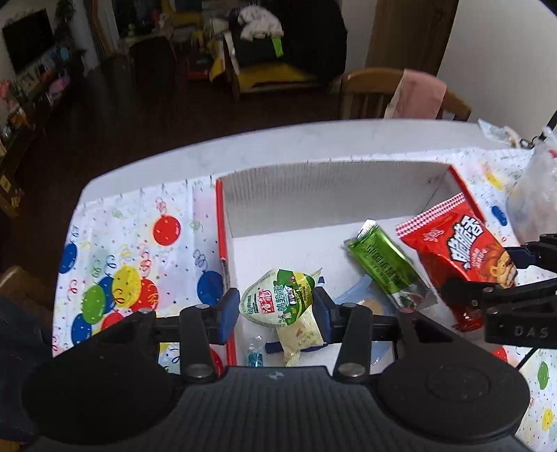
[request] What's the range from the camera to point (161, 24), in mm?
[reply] It's roughly 2107 millimetres from the lens.
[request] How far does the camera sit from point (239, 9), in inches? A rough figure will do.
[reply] It's 51 inches away.
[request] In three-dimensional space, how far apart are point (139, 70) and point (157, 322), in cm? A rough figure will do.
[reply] Looks like 342 centimetres.
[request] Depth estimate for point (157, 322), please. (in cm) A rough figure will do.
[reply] The depth is 9 centimetres.
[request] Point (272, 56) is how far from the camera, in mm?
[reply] Roughly 1438 millimetres from the viewpoint.
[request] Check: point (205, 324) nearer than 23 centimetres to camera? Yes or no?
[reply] Yes
